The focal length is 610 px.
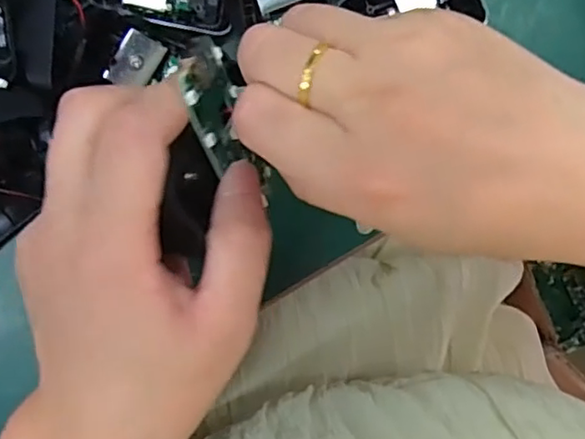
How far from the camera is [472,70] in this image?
0.16 m

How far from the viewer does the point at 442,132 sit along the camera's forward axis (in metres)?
0.15

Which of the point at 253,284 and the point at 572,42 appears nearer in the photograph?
the point at 253,284

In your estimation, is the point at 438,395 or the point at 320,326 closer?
the point at 438,395

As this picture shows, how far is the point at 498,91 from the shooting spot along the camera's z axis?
158 mm

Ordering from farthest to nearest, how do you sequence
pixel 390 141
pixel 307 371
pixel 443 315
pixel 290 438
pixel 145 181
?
pixel 443 315, pixel 307 371, pixel 290 438, pixel 145 181, pixel 390 141

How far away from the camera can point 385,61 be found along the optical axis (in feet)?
0.50

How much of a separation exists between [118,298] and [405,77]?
9.9cm

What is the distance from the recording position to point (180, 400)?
18.6 centimetres

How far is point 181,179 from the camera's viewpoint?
204 millimetres

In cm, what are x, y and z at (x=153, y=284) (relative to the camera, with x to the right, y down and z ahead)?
(-4.0, 1.8, 17.7)

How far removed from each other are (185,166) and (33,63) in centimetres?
11.4

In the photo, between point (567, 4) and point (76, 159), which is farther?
point (567, 4)

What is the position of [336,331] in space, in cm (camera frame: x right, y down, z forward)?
(2.4, 6.1, 33.6)

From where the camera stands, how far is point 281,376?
0.32m

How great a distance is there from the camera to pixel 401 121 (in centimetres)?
15.0

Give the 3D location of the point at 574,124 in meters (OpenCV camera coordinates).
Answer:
(0.078, -0.026, 0.165)

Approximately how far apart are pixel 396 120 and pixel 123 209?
0.256 ft

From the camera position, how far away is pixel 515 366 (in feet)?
1.22

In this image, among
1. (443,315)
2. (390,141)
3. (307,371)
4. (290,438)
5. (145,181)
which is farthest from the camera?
(443,315)

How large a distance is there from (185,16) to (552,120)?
20.2 centimetres

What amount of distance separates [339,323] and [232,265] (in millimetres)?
165

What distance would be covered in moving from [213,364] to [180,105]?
78mm
